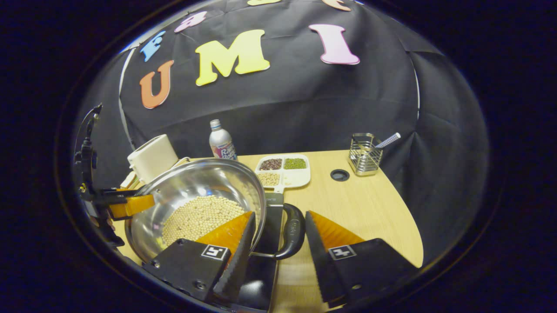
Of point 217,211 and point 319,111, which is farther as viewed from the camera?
point 319,111

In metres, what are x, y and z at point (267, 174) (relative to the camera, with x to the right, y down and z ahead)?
(-0.033, 0.044, 0.392)

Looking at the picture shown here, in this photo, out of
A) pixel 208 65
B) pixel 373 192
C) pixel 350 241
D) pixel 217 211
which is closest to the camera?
pixel 350 241

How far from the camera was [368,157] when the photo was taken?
1.074ft

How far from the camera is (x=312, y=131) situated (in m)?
0.59

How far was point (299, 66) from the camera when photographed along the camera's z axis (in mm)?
438

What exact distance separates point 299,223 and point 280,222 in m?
0.10

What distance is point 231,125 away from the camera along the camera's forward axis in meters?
0.59

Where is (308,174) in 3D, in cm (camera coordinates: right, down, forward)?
(7.7, 4.4, 36.5)

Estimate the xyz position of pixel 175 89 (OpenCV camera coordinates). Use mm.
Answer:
(-540, -415, 481)

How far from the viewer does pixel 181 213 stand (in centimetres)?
20.6

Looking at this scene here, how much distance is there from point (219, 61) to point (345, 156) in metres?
0.70

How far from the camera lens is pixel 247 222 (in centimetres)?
11.3

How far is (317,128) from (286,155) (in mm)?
228

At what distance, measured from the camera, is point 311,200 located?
0.30 metres

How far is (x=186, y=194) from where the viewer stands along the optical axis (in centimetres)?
24.1

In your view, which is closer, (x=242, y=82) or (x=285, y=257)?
(x=285, y=257)

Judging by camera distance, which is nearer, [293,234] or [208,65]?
[293,234]

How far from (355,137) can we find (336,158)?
0.10 meters

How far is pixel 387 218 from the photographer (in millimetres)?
203

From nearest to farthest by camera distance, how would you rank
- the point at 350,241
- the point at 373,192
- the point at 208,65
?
the point at 350,241, the point at 373,192, the point at 208,65

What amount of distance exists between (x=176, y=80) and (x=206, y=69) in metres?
0.19

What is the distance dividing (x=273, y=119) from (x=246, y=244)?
55.6cm
